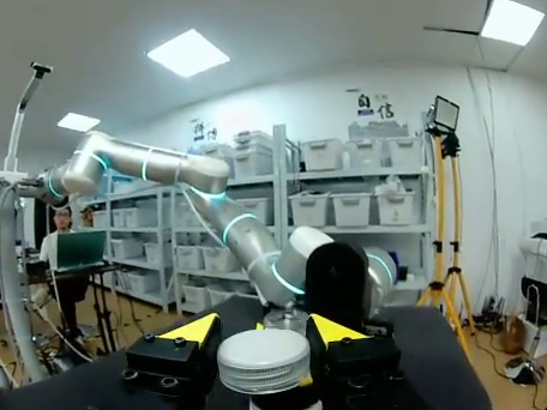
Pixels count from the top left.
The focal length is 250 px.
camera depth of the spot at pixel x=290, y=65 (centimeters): 237
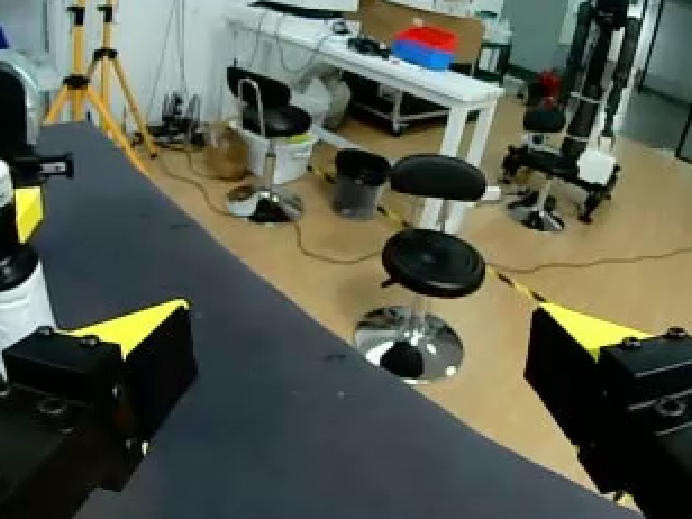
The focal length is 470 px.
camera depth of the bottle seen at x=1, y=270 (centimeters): 26
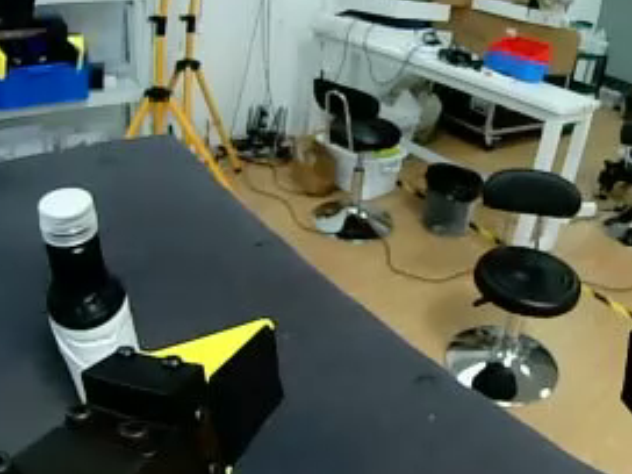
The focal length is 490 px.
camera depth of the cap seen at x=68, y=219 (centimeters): 30
